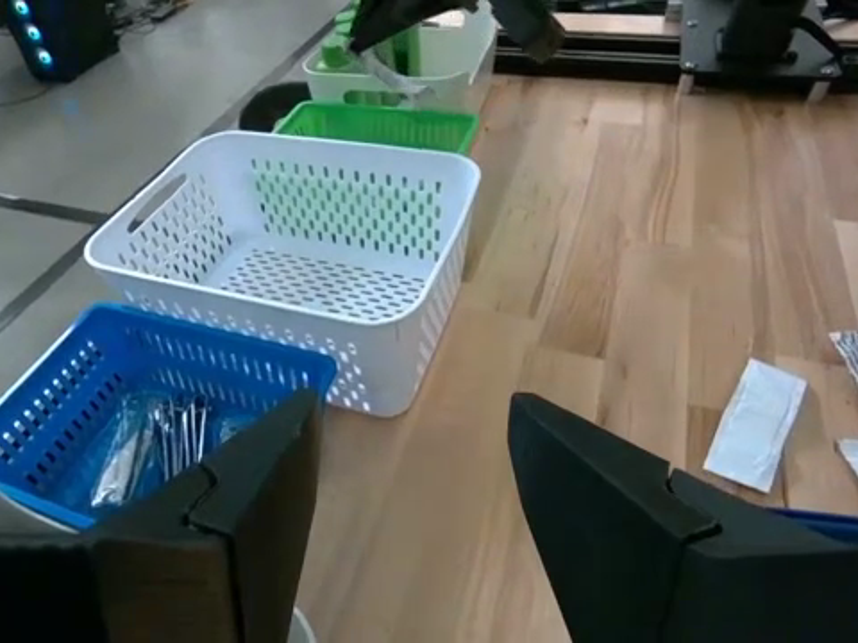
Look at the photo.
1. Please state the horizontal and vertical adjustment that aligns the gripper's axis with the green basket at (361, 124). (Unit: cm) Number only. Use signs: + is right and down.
(-1.7, -5.0)
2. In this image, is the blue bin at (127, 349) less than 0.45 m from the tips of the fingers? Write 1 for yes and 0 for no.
1
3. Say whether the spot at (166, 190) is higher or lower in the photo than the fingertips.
higher
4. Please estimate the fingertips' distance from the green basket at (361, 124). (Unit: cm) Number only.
40.8
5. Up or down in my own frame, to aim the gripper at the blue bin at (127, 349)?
down
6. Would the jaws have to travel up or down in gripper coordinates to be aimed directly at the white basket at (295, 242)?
down
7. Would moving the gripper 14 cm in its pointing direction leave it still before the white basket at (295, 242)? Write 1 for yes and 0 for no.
1
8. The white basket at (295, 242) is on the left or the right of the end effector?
left
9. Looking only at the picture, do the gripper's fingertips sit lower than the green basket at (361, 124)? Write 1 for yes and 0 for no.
1
